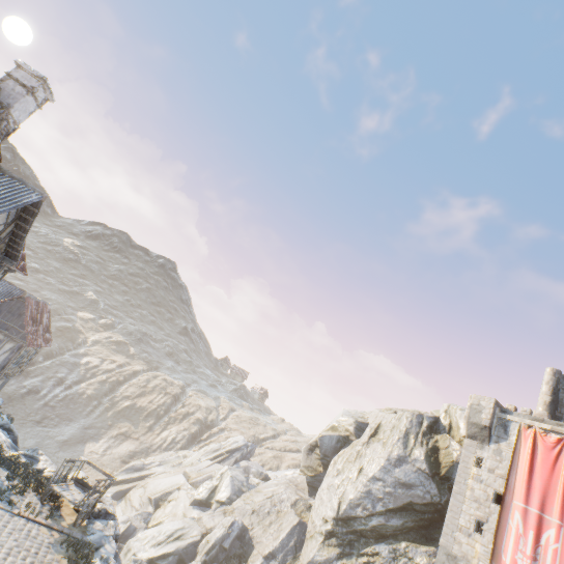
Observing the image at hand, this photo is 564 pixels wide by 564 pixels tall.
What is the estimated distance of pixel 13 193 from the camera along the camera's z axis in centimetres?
1310

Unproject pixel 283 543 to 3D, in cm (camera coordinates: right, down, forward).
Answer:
(12, 2135, 2766)

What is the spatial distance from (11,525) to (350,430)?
93.7 feet

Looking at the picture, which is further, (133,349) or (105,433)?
(133,349)

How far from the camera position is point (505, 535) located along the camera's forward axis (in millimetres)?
18468

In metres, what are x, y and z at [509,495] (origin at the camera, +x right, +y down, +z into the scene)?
(13.01, 12.17, 19.35)

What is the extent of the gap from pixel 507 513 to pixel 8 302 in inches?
1378

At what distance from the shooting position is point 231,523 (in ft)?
95.9

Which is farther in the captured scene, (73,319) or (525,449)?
(73,319)

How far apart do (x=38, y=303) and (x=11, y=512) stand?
20356 millimetres

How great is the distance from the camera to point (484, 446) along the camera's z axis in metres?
21.7

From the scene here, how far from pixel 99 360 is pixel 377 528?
53881 mm

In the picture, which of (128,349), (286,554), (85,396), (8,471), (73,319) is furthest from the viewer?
(128,349)

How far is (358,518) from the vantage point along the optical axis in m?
24.6

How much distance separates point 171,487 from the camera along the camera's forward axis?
37467mm

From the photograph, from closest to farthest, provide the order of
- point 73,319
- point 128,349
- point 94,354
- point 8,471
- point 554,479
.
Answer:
1. point 8,471
2. point 554,479
3. point 94,354
4. point 73,319
5. point 128,349

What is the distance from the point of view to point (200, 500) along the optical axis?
34211mm

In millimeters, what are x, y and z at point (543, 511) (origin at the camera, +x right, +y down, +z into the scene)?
(13826, 12115, 17899)

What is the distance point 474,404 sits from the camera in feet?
75.9

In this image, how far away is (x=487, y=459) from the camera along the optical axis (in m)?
21.2

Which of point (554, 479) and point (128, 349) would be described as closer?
point (554, 479)

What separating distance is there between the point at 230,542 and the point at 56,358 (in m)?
42.5

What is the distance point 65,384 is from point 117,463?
15435mm
